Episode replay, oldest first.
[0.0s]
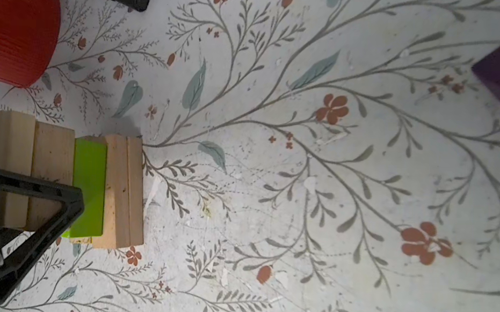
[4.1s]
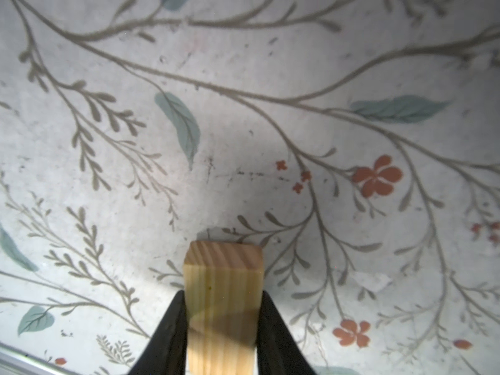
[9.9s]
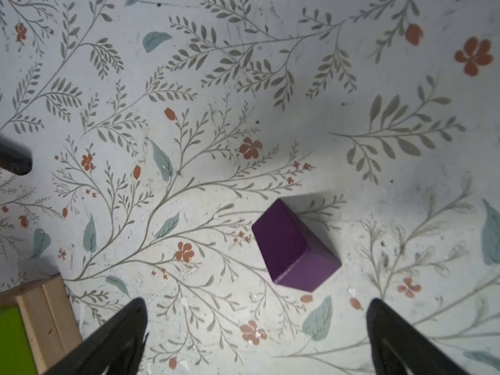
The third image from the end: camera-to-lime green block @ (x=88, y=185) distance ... 22.0 cm
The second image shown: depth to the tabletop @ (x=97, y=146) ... 7.4 cm
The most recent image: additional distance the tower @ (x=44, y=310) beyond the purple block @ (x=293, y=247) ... 7.3 cm
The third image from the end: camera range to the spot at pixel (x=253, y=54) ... 23.6 cm
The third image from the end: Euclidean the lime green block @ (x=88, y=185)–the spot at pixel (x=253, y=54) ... 13.0 cm
